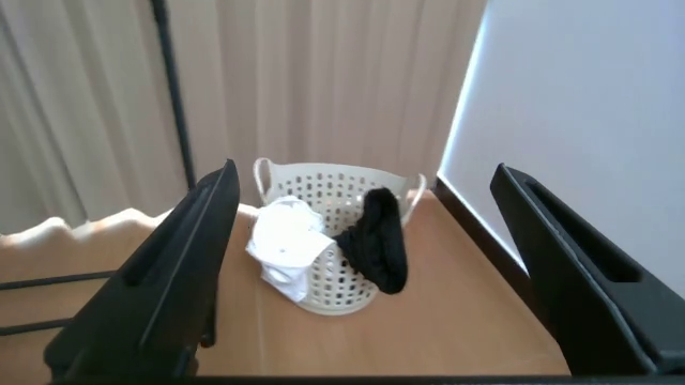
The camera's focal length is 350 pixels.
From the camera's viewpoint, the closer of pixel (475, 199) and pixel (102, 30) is pixel (102, 30).
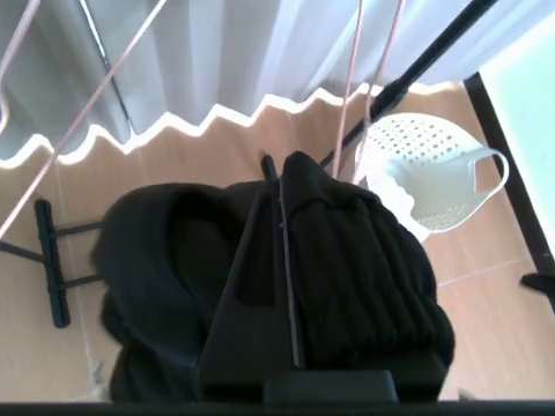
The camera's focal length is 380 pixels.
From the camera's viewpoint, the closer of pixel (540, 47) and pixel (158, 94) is pixel (158, 94).
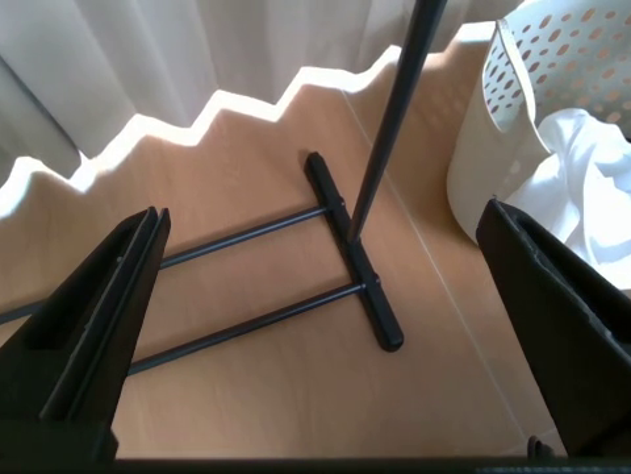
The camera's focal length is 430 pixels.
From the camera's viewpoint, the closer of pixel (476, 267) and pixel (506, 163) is pixel (506, 163).
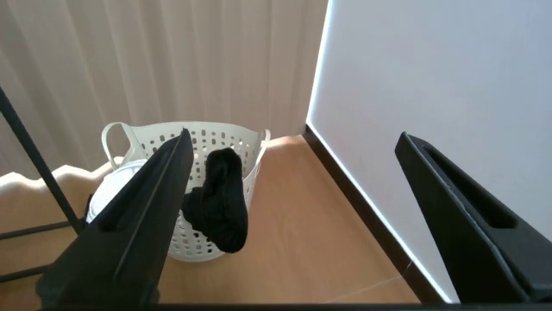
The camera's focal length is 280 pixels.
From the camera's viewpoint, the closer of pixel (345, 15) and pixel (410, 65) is pixel (410, 65).
